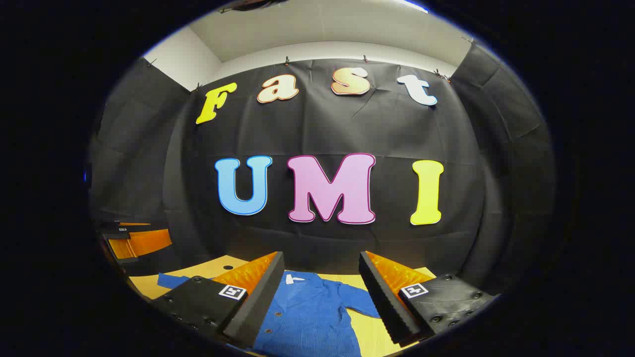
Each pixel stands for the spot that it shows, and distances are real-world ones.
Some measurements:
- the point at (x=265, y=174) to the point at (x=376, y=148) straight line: 49.7 centimeters
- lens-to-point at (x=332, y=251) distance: 63.2 centimeters
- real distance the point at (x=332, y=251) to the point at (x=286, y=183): 38.9 centimeters
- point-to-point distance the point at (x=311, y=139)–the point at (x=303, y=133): 5.1 centimeters
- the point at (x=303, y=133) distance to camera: 67.1 centimeters
